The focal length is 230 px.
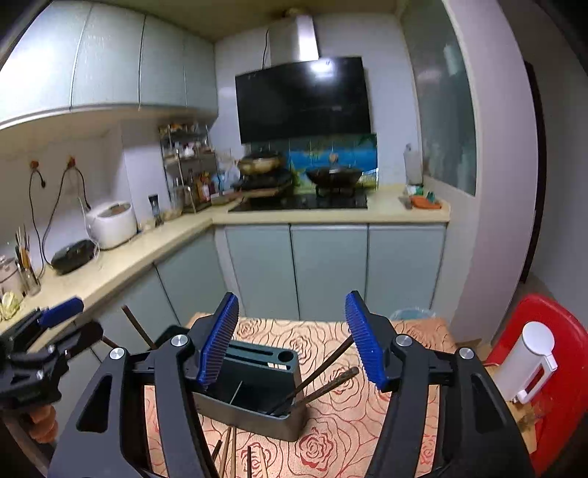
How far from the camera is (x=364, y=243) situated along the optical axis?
39.54 inches

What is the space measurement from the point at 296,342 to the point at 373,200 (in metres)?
0.922

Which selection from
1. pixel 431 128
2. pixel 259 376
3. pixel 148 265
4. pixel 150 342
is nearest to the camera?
pixel 150 342

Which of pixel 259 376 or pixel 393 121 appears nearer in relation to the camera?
pixel 259 376

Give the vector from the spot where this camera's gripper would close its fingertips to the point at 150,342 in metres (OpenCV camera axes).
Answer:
(-0.169, 0.084, 0.081)

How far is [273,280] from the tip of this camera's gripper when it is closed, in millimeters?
1115

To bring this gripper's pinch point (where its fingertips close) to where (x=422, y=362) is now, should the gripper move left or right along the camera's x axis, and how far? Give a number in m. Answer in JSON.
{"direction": "right", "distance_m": 0.044}

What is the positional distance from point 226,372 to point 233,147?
1.603 metres

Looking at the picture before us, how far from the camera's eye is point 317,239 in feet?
3.476

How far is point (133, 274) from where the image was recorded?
0.679 m

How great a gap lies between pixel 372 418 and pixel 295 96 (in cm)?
151.6

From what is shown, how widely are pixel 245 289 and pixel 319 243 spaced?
0.546m

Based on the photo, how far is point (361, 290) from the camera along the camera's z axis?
110.4 cm

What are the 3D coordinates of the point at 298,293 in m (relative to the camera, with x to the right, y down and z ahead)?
(0.033, 0.286, 1.217)

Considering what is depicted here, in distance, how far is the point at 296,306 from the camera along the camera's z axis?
1.256 m

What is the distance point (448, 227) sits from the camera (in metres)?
0.840

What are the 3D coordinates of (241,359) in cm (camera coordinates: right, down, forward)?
(-6.2, 14.5, 24.6)

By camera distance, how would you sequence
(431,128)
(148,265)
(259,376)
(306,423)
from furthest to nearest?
(431,128), (148,265), (306,423), (259,376)

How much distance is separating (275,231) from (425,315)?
90.0cm

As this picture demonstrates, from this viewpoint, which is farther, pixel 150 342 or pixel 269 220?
pixel 269 220

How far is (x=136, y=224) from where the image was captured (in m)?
1.026

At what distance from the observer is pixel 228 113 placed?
1456 mm

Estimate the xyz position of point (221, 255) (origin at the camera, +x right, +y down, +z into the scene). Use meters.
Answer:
(-0.406, 0.083, 1.256)

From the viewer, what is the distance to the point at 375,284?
3.510 feet

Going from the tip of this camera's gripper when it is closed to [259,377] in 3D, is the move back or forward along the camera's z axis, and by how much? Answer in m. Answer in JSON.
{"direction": "forward", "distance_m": 0.113}

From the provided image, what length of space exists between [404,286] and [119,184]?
166.5cm
